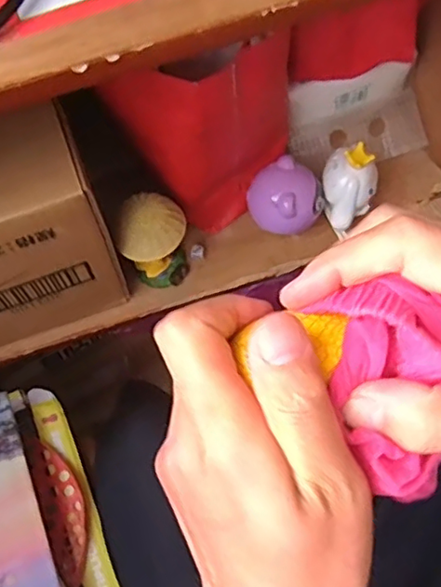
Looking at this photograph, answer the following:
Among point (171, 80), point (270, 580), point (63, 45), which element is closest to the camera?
point (270, 580)

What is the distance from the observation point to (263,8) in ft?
1.02

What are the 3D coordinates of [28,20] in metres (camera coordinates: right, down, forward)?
(-0.100, -0.142, 0.313)

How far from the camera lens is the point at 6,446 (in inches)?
20.24

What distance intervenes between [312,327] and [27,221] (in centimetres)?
26.1

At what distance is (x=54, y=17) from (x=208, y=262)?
314 millimetres

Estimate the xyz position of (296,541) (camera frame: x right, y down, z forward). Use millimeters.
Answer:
(26, 84, 193)

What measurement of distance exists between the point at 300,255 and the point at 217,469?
0.42 meters

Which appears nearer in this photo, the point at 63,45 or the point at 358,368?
the point at 358,368

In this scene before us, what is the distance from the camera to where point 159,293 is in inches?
23.04

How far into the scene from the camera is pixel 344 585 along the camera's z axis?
0.20 metres

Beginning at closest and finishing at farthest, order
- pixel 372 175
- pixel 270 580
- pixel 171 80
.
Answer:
pixel 270 580
pixel 171 80
pixel 372 175

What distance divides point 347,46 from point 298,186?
128 mm

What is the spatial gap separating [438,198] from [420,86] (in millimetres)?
116

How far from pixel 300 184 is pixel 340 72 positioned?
0.354 feet

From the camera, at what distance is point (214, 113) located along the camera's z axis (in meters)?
0.44

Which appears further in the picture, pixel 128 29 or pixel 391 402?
pixel 128 29

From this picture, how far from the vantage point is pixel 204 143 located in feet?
1.53

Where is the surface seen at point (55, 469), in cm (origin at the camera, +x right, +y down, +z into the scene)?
(-15.5, 16.5, 54.5)

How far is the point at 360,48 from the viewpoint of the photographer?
0.54 metres

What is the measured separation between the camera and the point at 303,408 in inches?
7.66

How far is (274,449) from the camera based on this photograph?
0.20 metres

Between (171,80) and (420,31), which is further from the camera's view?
(420,31)
